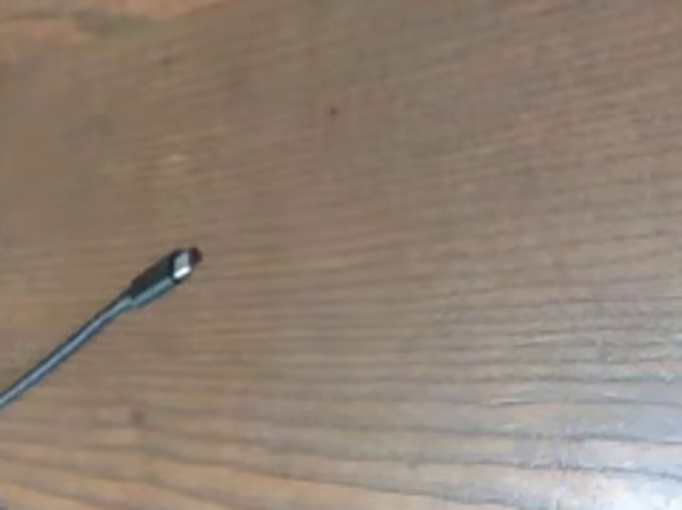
Operator: Work out how far the spot at (592,277) is from the spot at (181,354). In m, please. Number only.
Robot: 0.154
Operator: What's nearer the camera in this picture, the spot at (560,497) or the spot at (24,297)?
Robot: spot at (560,497)
Operator: How far does the spot at (412,357) lie from the point of view of this shot in m? Number only.
Robot: 0.286
Operator: Taking depth into account, what's the distance between the spot at (412,357) and the spot at (24,297) in m? Number only.
Robot: 0.179
Operator: Let me know the depth of the spot at (326,246). In m, please. Number only.
Robot: 0.303
Operator: In the actual world, the spot at (526,158) is how far from the spot at (560,497) in m? Number only.
Robot: 0.095
